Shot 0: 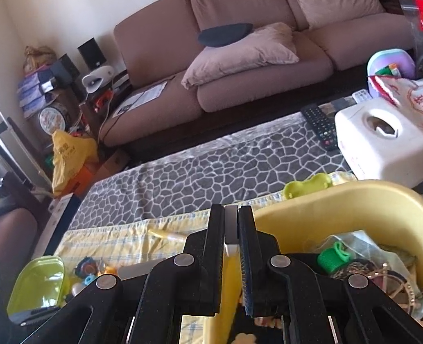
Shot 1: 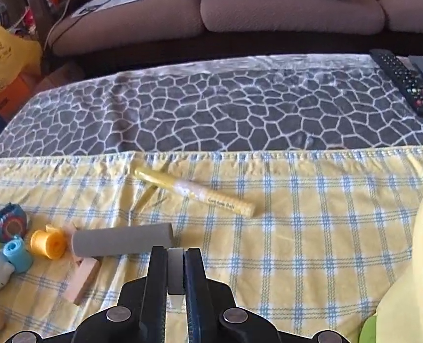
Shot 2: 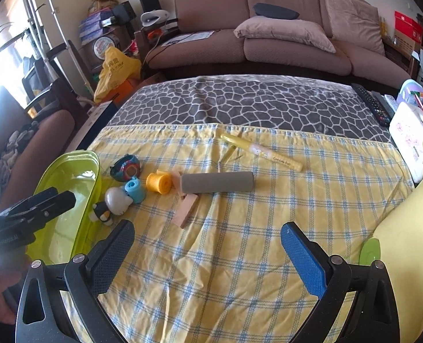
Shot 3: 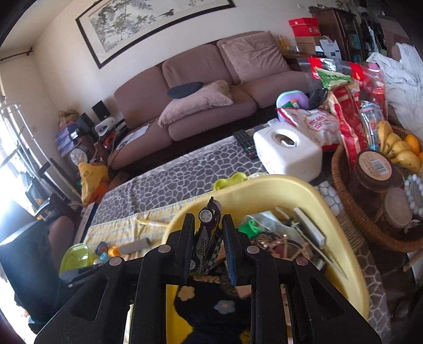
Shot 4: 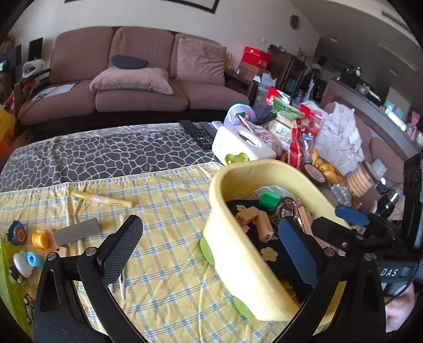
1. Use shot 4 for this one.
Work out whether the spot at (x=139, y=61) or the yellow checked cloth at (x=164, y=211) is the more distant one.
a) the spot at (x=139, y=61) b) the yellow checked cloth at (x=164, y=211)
a
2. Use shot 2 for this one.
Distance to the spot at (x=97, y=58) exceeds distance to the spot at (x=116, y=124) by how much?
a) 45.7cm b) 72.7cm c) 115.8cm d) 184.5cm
b
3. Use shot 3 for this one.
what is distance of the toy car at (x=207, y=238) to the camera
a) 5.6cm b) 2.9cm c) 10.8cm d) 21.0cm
c
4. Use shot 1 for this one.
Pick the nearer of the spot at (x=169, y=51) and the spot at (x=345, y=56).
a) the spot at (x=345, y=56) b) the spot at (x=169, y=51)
a
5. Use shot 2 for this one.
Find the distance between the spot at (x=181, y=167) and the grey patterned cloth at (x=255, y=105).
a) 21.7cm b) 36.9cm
a
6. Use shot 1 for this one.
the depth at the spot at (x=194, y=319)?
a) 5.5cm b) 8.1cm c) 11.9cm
b
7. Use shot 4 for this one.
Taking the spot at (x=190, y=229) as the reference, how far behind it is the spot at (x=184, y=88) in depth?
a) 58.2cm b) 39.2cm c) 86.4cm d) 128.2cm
c
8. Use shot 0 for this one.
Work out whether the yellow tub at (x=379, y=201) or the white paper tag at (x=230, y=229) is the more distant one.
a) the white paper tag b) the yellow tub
b
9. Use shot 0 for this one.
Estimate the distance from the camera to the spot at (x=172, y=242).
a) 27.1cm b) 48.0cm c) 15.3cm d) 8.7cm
b
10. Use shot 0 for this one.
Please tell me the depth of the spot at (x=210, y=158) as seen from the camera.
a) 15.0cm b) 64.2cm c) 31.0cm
b
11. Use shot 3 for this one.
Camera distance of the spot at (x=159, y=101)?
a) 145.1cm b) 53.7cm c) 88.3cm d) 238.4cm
a
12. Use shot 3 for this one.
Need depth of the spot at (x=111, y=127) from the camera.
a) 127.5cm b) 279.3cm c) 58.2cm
a
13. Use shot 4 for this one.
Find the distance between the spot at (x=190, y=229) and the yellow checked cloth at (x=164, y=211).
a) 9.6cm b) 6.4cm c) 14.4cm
b
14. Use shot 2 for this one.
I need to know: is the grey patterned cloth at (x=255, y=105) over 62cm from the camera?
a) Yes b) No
b
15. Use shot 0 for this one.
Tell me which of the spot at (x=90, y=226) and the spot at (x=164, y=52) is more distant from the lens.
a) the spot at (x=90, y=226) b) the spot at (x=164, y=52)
b
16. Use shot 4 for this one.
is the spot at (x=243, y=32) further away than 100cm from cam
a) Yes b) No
a
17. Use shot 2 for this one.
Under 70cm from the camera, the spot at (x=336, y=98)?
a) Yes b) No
a
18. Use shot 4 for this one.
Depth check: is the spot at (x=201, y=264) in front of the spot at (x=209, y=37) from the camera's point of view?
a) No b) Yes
b
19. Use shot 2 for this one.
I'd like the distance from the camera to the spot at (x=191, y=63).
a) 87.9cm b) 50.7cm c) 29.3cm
a
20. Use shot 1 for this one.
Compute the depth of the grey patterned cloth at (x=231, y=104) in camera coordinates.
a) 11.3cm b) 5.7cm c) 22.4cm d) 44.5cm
d
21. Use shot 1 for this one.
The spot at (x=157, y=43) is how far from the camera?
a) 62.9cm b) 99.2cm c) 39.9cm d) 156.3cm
b
